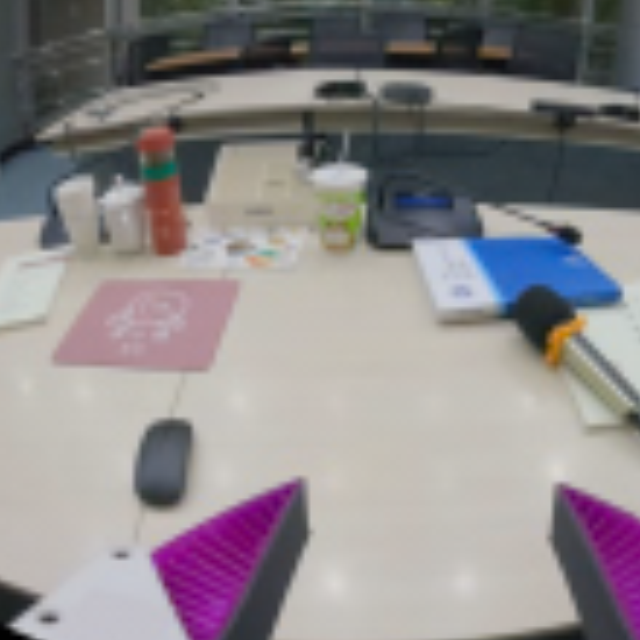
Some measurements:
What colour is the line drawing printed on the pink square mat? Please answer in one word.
White

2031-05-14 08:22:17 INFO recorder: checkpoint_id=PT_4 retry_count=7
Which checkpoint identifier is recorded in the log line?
The checkpoint identifier recorded in the log line is PT_4.

what is distance of pixel (x=427, y=485) to the camera
In millimeters, please.
Approximately 473 millimetres

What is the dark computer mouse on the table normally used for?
It is normally used to move a pointer and select items on a computer screen.

depth from camera for the red mouse mat at (x=148, y=322)
In millimeters, please.
Approximately 724 millimetres

Depth of pixel (x=253, y=474) from the viewer (millimeters)?
Approximately 502 millimetres

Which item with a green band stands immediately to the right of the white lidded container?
The red cylindrical bottle stands immediately to the right of the white lidded container.

In the actual world, the red mouse mat at (x=148, y=322) is how far from the dark grey mouse at (x=165, y=462) (millimeters)?
Approximately 290 millimetres

